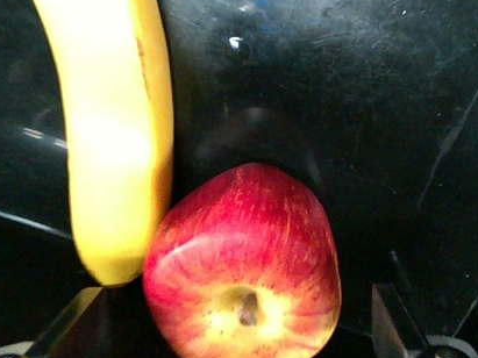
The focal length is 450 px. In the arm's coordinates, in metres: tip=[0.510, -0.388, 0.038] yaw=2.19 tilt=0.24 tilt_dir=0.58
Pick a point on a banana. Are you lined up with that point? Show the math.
Banana: at (111, 73)
Where the gripper would land: (242, 296)
Error right in the picture ~ -0.040 m
Error up in the picture ~ 0.082 m
Picture right, in the arm's axes = (cos(yaw), sin(yaw)) = (cos(2.19), sin(2.19)) = (-0.580, 0.814)
Picture up, in the arm's axes = (-sin(yaw), cos(yaw)) = (-0.814, -0.580)
Move = error right * picture right + error up * picture up = -0.040 * (-0.580, 0.814) + 0.082 * (-0.814, -0.580) = (-0.044, -0.080) m
Goal = tip + move = (0.510, -0.388) + (-0.044, -0.080) = (0.466, -0.468) m
Distance to move = sqrt((-0.044)**2 + (-0.080)**2) = 0.091 m
Lined up (within 0.02 m)? 0.091 >= 0.02, so no
